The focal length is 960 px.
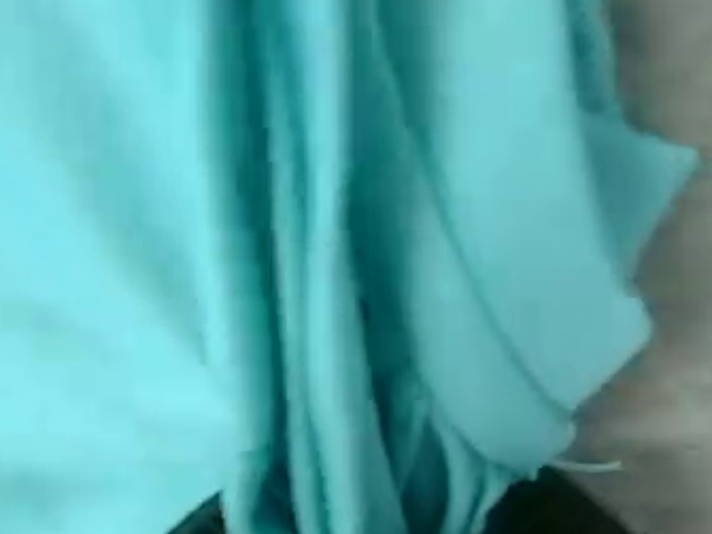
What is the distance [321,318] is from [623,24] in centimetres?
4.6

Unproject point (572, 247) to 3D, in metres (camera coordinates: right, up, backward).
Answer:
(0.025, 0.002, -0.110)

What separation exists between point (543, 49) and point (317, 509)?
2.26 inches

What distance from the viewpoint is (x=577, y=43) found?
10.1 cm

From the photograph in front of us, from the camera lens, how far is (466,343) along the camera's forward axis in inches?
4.57

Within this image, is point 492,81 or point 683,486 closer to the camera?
point 492,81

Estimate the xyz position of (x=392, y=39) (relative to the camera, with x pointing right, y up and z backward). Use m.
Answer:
(0.004, 0.025, -0.107)

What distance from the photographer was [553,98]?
103 millimetres

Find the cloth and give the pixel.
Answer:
(49, 141)

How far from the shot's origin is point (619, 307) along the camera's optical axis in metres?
0.11

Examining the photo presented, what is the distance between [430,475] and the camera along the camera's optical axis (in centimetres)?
12.0

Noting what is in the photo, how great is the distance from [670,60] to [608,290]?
0.03 meters

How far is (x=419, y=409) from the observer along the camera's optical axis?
11.9 centimetres

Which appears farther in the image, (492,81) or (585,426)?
(585,426)

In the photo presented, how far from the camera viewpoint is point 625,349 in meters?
0.12

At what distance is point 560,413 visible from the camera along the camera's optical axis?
120 millimetres
